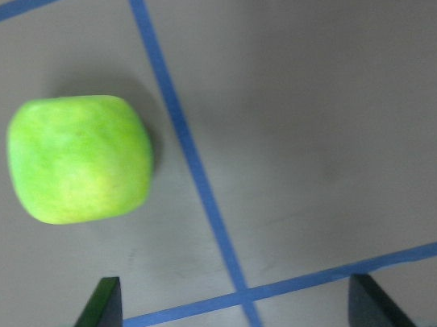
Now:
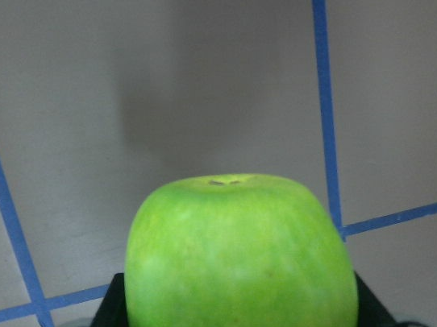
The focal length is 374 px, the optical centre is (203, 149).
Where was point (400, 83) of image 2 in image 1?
out of view
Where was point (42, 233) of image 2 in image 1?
[237, 219]
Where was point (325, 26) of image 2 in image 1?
out of view
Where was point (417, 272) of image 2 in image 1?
out of view
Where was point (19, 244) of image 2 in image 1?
[215, 231]
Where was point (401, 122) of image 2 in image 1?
out of view
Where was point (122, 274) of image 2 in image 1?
on the gripper
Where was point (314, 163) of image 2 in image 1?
out of view
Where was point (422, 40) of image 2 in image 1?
out of view
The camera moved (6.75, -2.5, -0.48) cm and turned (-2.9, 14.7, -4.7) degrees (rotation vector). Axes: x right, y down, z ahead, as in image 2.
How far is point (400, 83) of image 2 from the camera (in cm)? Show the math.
Match in image 1: out of view, so can't triangulate
Depth ~ 28.8 cm
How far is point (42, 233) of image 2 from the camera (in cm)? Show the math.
Match in image 1: (237, 219)
Lens distortion: small
With the camera's turn undone = (237, 219) rotated by (2.9, -14.7, 4.7) degrees = (135, 199)
Parallax in x = 135 - 42 = 93 px
Pixels from centre = 135 - 203 = -68 px
Depth = (focal length * move right - pixels from centre * move ahead) / parallax = (374 * 6.75 - (-68) * (-0.48)) / 93 = (2524.5 - 32.64) / 93 = 2491.86 / 93 = 26.8 cm
